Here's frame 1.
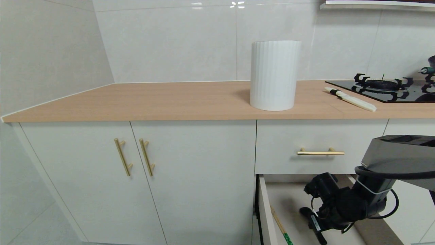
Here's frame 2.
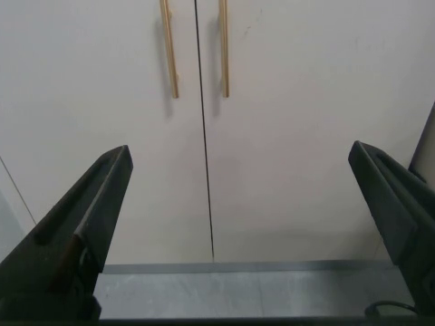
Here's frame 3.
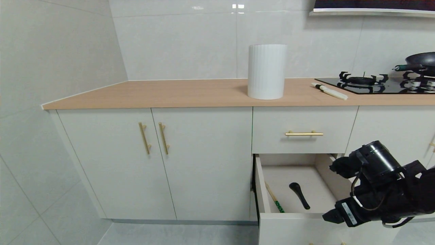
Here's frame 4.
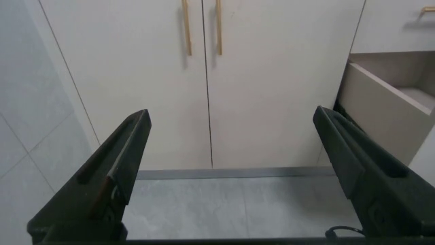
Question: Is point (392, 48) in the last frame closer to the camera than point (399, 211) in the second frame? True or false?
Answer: false

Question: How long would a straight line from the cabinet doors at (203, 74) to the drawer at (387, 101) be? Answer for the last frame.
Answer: 44 centimeters

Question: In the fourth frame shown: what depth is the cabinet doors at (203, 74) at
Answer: 61 centimeters

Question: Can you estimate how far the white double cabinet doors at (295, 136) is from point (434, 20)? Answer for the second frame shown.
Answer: 25 centimeters

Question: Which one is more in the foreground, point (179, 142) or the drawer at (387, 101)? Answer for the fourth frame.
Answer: the drawer at (387, 101)

